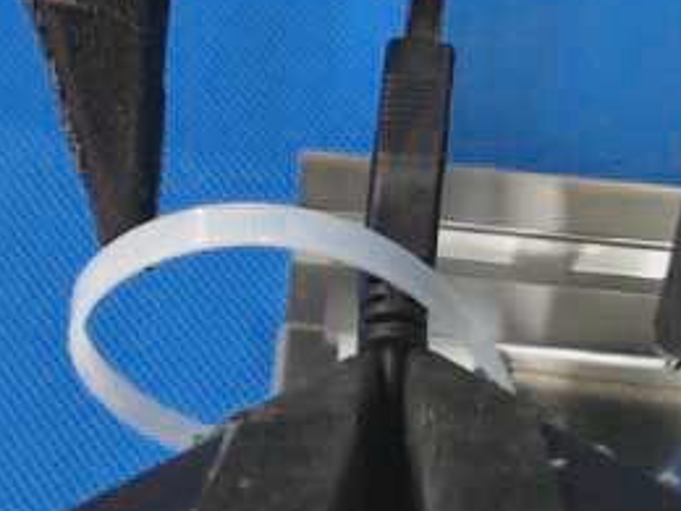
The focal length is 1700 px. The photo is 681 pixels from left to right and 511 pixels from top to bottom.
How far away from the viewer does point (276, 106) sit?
10.58 inches

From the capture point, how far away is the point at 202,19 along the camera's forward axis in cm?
27.7

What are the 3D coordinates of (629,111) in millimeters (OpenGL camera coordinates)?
(47, 23, -274)

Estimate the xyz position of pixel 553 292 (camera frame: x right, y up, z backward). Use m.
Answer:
(0.027, -0.005, -0.218)

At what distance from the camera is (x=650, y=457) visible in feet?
0.701

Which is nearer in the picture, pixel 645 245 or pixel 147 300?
pixel 645 245

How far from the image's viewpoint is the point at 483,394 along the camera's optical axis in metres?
0.139

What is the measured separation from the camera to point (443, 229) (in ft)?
0.731

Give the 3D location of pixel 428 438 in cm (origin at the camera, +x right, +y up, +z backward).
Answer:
(0.6, -1.3, -12.2)

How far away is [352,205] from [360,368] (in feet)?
0.256

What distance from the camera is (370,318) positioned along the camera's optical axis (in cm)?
15.9

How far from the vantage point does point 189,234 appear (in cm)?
15.1

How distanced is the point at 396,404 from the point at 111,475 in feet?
0.318

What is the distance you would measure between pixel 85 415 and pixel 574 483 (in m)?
0.137

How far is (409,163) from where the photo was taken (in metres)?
0.166

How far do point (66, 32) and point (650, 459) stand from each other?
0.102 meters

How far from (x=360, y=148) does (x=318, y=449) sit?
0.487 feet

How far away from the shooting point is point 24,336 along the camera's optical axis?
0.242 metres
